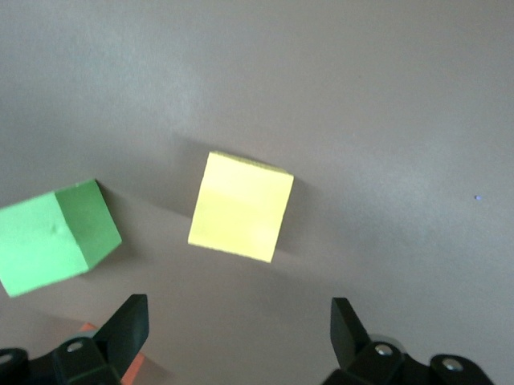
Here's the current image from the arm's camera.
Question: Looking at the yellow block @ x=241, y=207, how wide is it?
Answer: The yellow block @ x=241, y=207 measures 2.3 inches across.

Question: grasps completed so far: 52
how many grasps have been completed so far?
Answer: 52 grasps

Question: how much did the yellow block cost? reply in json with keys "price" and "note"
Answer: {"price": null, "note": "can't tell the price from a photo"}

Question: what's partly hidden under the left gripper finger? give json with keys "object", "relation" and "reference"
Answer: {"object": "orange-red object", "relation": "under", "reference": "left gripper finger"}

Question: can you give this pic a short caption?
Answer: colorful blocks below a black gripper

